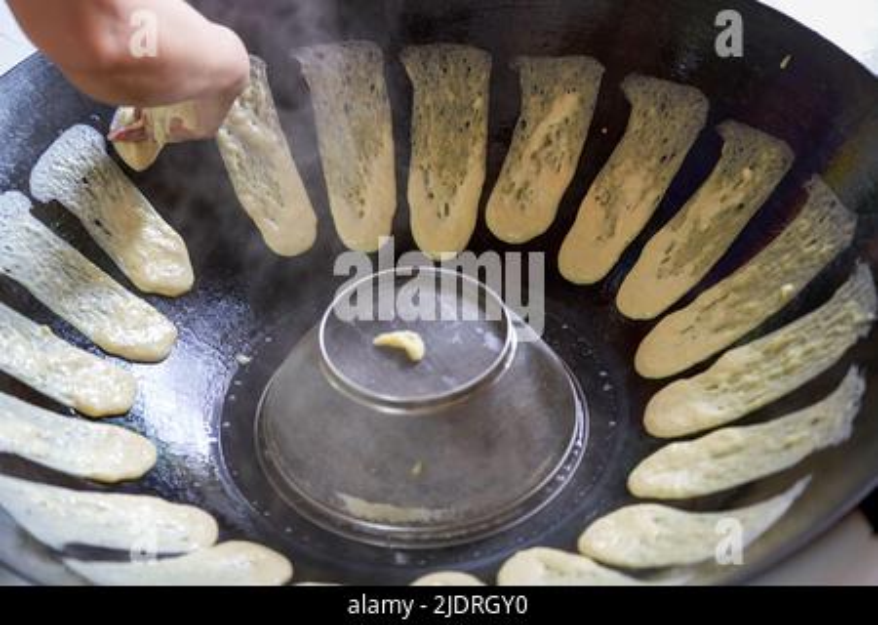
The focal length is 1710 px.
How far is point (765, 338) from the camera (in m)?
1.263
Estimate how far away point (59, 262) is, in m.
1.341
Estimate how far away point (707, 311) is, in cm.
132.5
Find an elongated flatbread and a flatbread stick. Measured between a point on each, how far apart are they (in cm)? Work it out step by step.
Elongated flatbread: at (678, 532), depth ≈ 113.3 cm
Flatbread stick: at (748, 448), depth ≈ 117.8 cm
Gap in the image plane ≈ 7.6 cm
Depth gap = 117.8 - 113.3 = 4.5 cm
Total distance = √(gap in the image plane² + depth gap²) = √(7.6² + 4.5²) = 8.8 cm
